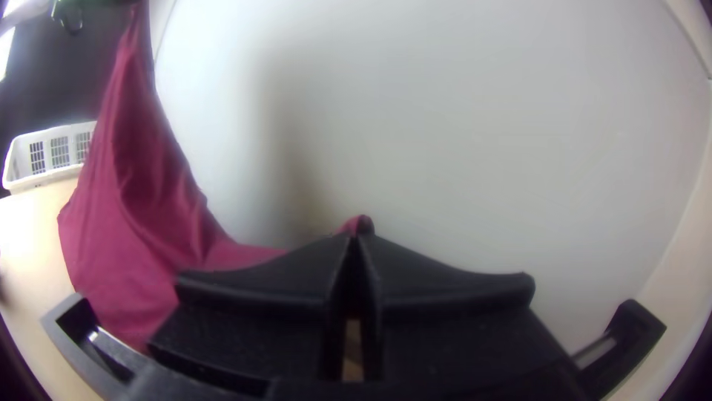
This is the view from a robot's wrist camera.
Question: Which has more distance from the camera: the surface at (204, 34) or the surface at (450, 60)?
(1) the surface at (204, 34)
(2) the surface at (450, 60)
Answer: 1

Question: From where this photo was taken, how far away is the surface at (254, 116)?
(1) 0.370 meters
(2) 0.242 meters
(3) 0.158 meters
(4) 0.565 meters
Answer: 4

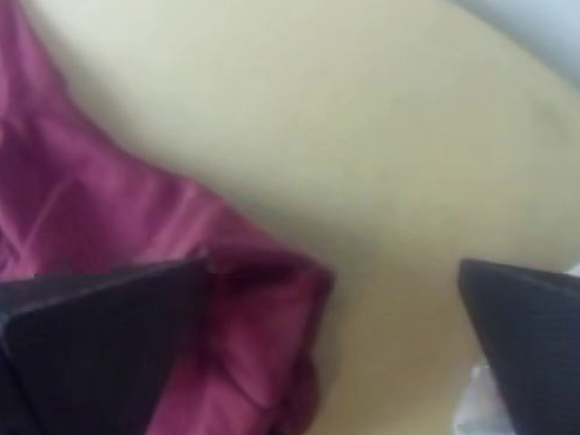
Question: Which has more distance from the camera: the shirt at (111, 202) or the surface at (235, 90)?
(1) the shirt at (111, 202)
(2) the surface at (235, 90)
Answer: 2

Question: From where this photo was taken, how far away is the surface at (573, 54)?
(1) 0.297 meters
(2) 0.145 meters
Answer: 1

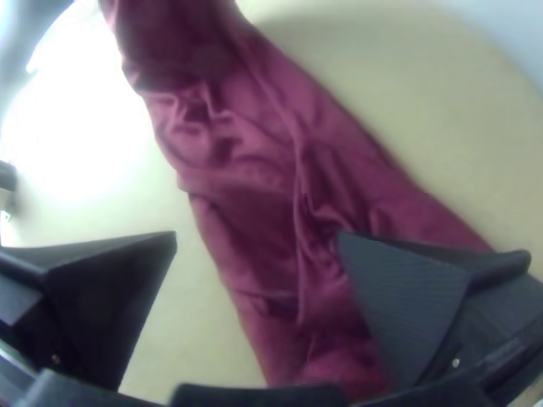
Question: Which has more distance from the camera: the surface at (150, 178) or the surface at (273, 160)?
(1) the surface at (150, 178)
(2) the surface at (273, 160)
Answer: 1

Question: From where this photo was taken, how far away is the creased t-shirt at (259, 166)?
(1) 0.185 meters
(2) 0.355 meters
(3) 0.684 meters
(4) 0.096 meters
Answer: 1

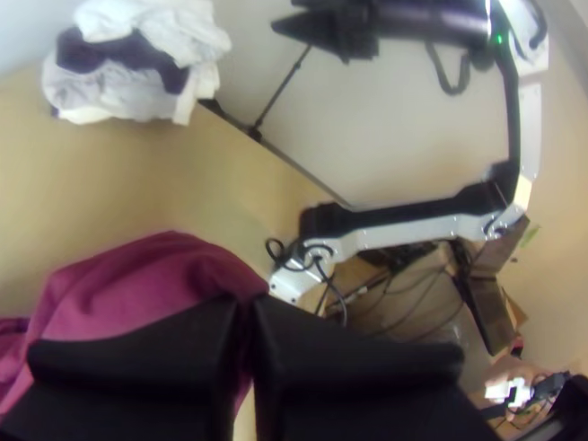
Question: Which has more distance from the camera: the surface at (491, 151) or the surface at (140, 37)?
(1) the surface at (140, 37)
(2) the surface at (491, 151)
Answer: 2

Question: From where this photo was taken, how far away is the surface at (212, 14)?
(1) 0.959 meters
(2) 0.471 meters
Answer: 2

